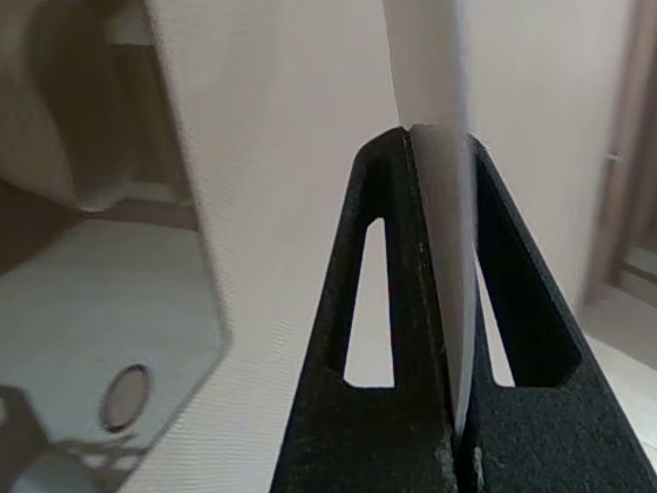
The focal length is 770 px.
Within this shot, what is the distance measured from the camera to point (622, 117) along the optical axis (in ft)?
3.304

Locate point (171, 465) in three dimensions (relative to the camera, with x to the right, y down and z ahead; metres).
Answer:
(-0.050, 0.070, 0.251)

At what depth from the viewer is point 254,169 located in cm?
23.1

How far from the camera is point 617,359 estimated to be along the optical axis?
1174 millimetres

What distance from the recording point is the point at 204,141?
20.4cm

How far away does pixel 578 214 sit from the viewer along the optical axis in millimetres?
994

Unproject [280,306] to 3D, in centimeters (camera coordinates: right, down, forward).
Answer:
(-1.7, 2.2, 28.2)

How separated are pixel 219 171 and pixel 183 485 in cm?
11.4

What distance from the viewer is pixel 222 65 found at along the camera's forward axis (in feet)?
0.657

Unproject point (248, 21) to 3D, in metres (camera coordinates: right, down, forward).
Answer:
(-0.022, -0.061, 0.204)

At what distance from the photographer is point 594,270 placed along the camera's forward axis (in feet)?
3.938

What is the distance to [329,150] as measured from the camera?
27.0 centimetres

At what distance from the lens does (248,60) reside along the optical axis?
0.687 feet
